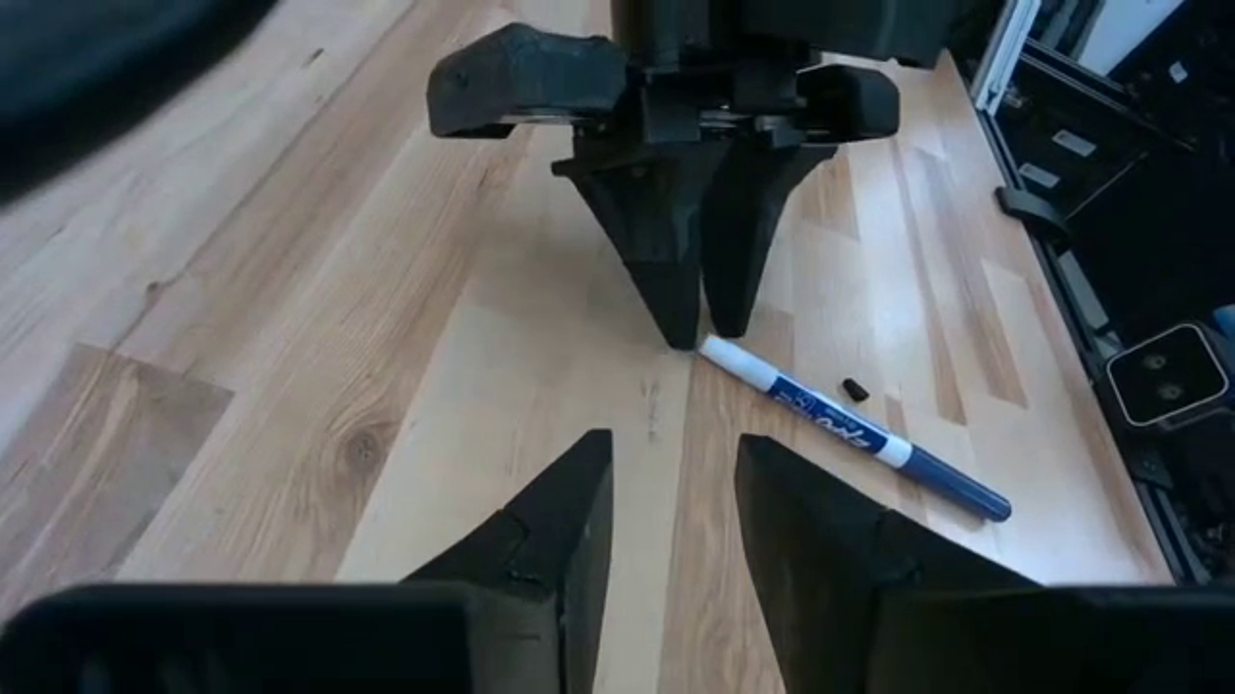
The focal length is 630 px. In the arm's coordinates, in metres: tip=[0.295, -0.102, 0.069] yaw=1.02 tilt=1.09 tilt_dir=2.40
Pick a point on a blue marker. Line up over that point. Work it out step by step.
Blue marker: pixel (911, 461)
Where the gripper would land: (560, 607)
Error right in the image ≈ 0.132 m
Error up in the image ≈ 0.064 m
Image right, in the arm's axes = (cos(yaw), sin(yaw)) = (cos(1.02), sin(1.02)) = (0.523, 0.852)
Image up, in the arm's axes = (-sin(yaw), cos(yaw)) = (-0.852, 0.523)
Move = error right · image right + error up · image up = 0.132 · (0.523, 0.852) + 0.064 · (-0.852, 0.523) = (0.015, 0.146) m
Goal = tip + move = (0.295, -0.102) + (0.015, 0.146) = (0.310, 0.044) m
Distance to move = √(0.015² + 0.146²) = 0.147 m
Lined up to begin with (within 0.02 m)? 0.147 ≥ 0.02, so no
